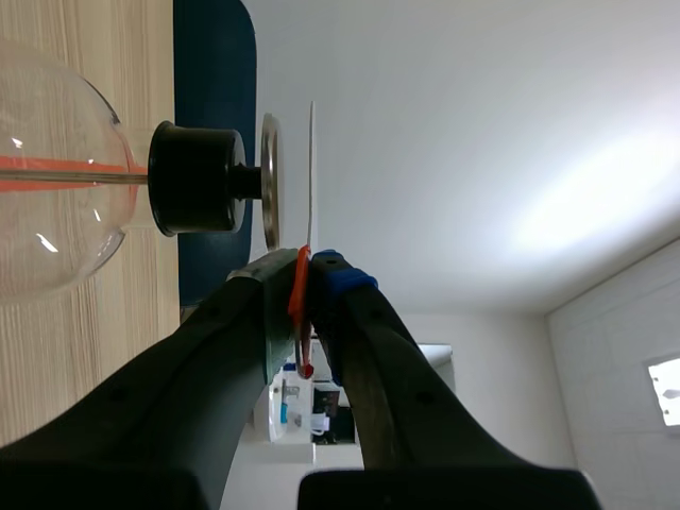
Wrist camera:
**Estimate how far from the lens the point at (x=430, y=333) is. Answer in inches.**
101.1 inches or so.

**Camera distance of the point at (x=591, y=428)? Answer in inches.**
Estimated at 85.5 inches.

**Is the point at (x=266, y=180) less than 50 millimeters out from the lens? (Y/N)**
N

